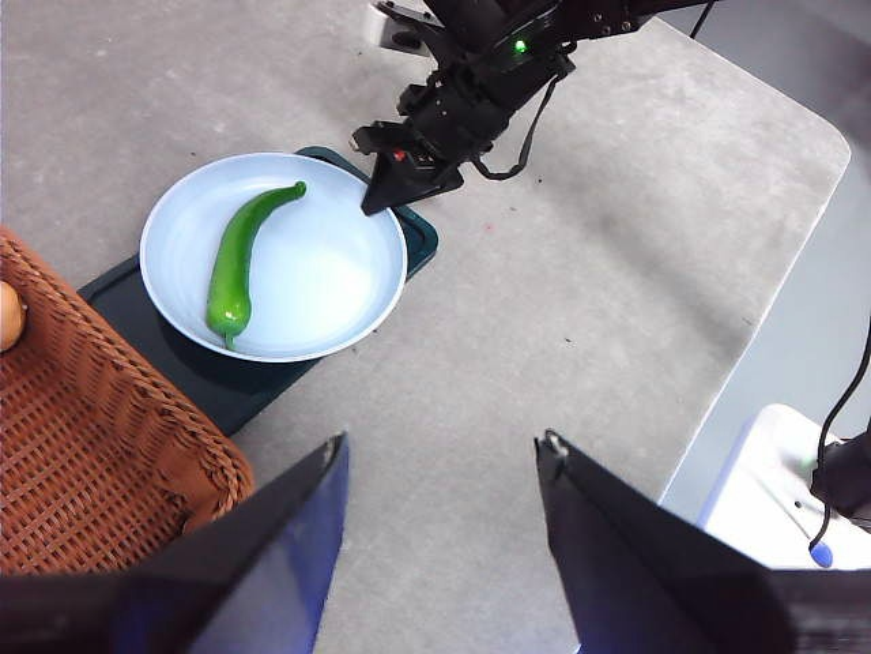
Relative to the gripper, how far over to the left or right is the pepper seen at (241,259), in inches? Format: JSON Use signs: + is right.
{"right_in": -6.2}

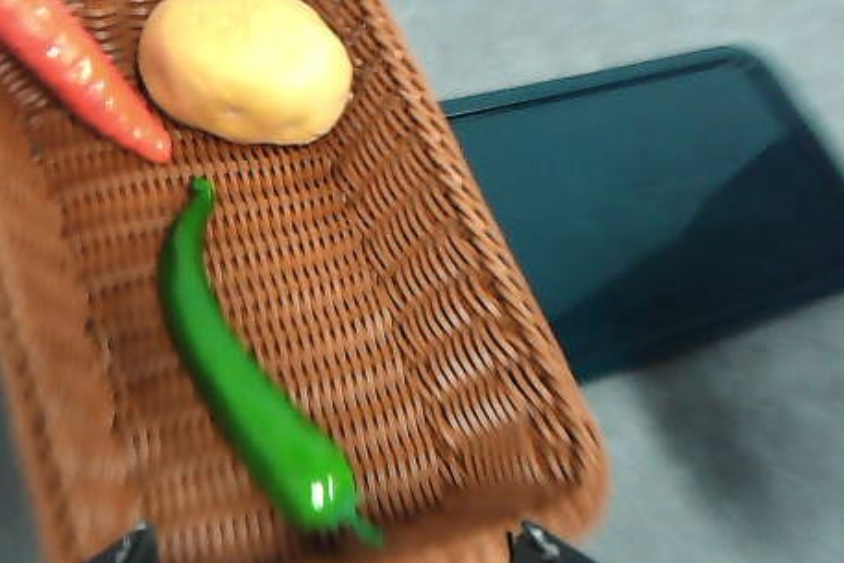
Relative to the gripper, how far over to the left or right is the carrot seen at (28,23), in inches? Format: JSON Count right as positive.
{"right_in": -4.6}

